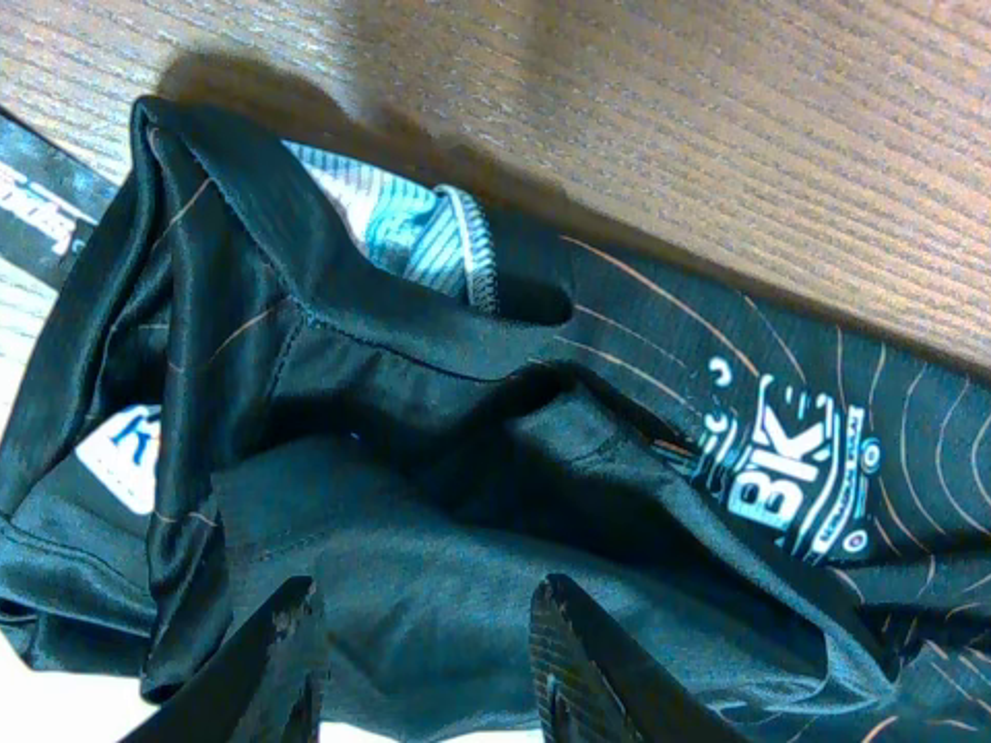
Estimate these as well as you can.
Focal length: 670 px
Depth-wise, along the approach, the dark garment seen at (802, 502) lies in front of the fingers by 69 millimeters.
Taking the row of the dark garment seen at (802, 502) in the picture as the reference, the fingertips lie below it.
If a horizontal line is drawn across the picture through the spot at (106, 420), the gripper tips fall below it.
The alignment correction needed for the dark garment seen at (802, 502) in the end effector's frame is 97 millimeters to the right and 34 millimeters down.
